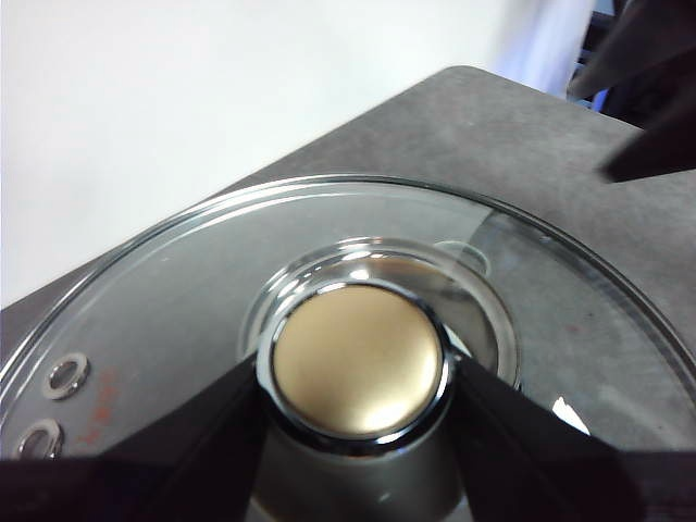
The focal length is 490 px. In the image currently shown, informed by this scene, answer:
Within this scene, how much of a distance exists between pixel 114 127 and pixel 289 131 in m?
0.296

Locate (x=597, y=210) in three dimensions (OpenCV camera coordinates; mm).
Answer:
(354, -75, 726)

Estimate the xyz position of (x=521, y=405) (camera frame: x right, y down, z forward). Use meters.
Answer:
(0.032, 0.028, 0.095)

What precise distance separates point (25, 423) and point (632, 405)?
1.022 feet

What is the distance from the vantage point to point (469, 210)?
21.2 centimetres

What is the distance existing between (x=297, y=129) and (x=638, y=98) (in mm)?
1140

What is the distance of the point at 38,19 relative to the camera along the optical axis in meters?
0.497

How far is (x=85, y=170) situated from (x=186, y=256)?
1.648 feet

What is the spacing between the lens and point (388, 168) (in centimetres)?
82.4

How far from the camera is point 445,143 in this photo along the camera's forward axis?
0.865 meters

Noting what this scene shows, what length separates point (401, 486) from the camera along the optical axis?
0.336ft

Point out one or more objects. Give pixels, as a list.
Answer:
- clear glass lid (164, 295)

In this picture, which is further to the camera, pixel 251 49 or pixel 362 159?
pixel 362 159

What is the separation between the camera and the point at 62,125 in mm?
570

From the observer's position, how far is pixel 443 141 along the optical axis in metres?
0.868

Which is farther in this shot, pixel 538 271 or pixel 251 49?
pixel 251 49

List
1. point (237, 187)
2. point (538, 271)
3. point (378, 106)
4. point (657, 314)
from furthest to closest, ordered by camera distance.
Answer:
1. point (378, 106)
2. point (237, 187)
3. point (538, 271)
4. point (657, 314)

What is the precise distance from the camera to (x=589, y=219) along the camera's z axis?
0.714 m
